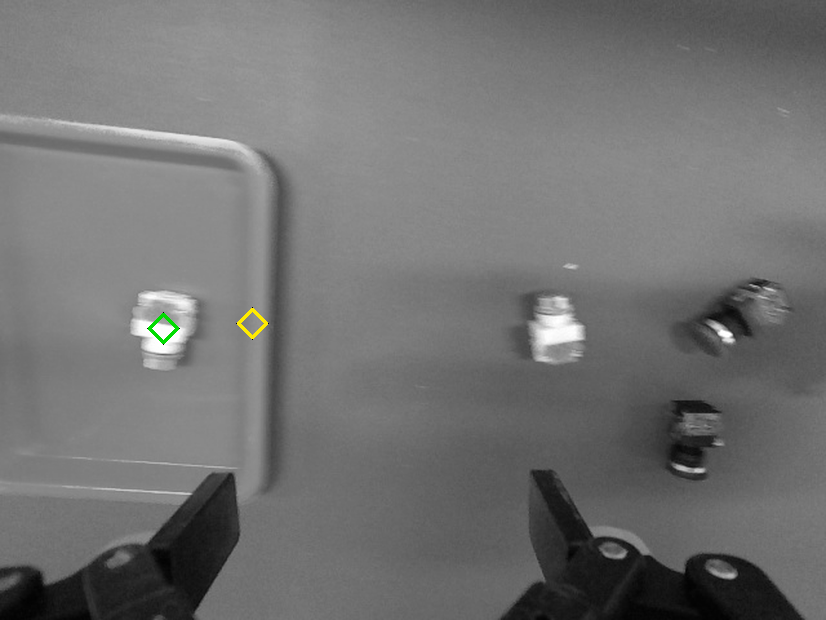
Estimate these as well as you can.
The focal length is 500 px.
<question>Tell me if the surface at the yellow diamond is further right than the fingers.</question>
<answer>No</answer>
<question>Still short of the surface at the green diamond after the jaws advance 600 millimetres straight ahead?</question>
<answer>No</answer>
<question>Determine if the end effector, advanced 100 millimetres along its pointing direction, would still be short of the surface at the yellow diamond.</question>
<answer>Yes</answer>
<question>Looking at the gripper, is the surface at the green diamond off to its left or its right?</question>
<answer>Left</answer>
